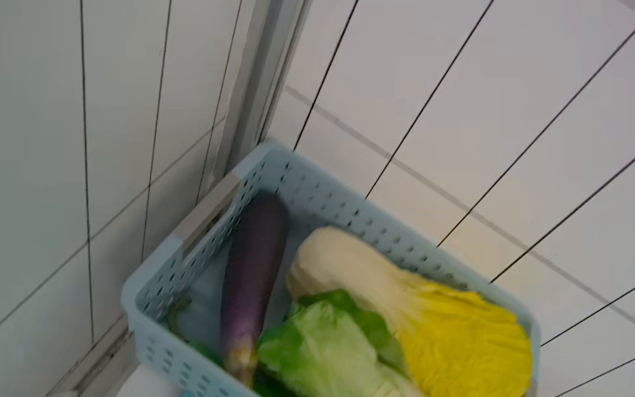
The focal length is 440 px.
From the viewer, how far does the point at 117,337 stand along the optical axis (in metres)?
0.365

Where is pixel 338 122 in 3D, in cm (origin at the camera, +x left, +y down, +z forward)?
(-1.7, -5.8, 39.1)

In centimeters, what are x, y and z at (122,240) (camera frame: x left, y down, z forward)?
(14.5, 3.1, 31.4)

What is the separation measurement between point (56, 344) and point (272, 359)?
156 mm

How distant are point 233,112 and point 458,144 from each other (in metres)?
0.189

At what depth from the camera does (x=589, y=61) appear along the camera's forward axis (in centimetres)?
30.6

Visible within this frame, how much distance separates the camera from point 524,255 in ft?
1.255

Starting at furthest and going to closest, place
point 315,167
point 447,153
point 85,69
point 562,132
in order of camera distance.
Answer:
point 315,167 → point 447,153 → point 562,132 → point 85,69

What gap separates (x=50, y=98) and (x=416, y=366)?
28.5 cm

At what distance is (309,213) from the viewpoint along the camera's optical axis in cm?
43.0

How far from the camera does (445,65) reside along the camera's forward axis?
0.339 m

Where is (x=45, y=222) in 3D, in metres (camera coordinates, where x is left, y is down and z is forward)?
(0.142, 0.013, 0.220)

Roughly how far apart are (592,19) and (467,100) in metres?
0.083

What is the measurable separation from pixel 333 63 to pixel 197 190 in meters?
0.164

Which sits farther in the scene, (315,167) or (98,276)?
(315,167)

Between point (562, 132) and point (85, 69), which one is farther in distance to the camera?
point (562, 132)

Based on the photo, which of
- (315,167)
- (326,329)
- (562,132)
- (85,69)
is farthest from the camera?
(315,167)

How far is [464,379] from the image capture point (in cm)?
31.4

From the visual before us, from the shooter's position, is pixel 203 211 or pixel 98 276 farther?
pixel 203 211

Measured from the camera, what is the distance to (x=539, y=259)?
0.379 metres

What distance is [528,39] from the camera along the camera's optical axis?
1.025 ft

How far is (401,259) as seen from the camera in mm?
415

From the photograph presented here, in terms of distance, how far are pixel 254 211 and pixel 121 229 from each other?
5.02 inches
